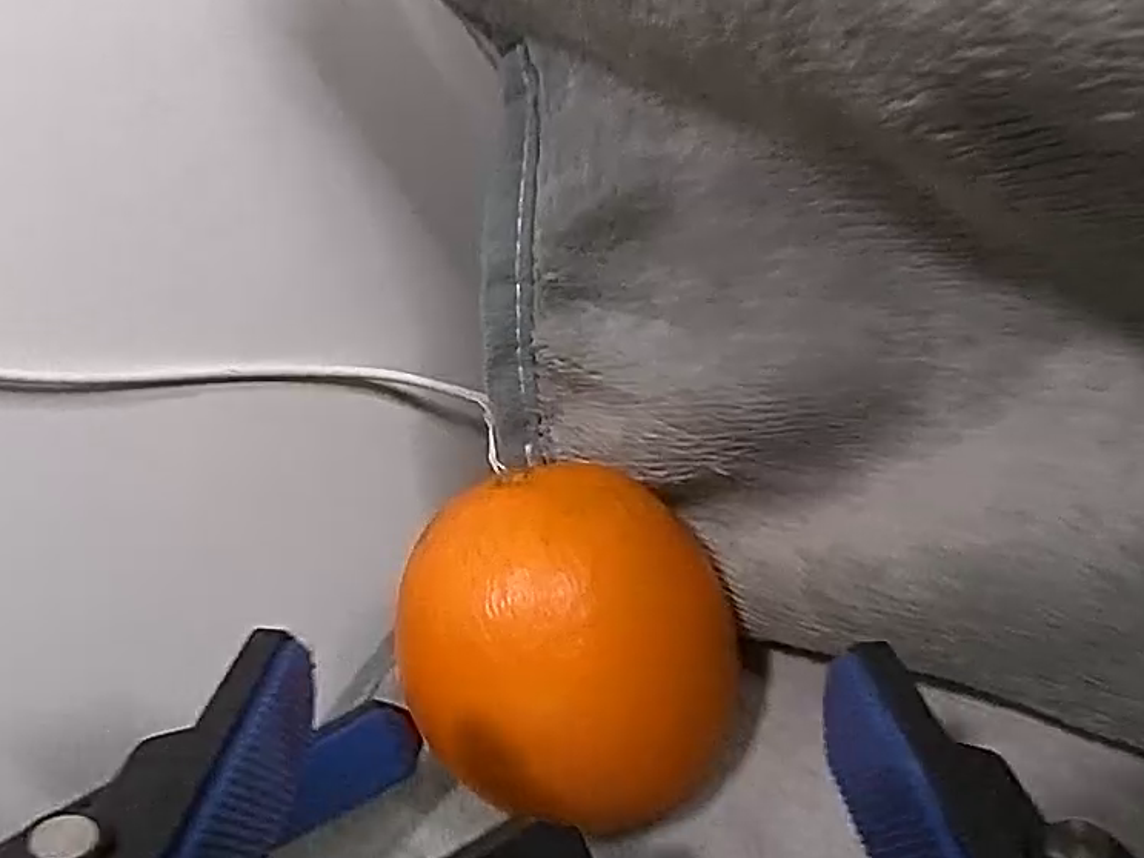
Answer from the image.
1. Relative to the grey blanket roll, does the large orange fruit @ [565, 615] belong to the background or the foreground of the shot? Format: JSON
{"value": "the background"}
2. With x set to the large orange fruit @ [565, 615]'s center column, would img[:, x:] contain the grey blanket roll's center? Format: JSON
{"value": "yes"}
3. Which way, left or right in the image, would the grey blanket roll be shoved if the large orange fruit @ [565, 615] were pushed straight into it? Format: JSON
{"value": "right"}
4. Dragging both straight at the camera, does the large orange fruit @ [565, 615] reach it before the grey blanket roll? Format: JSON
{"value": "no"}
5. Rejecting the object shown higher in the frame, which of the grey blanket roll or the large orange fruit @ [565, 615] would be chosen? Format: JSON
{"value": "the large orange fruit"}
6. Sweeping your gaze down the frame from its upper edge, which would you notice first, the grey blanket roll or the large orange fruit @ [565, 615]? Format: JSON
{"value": "the grey blanket roll"}
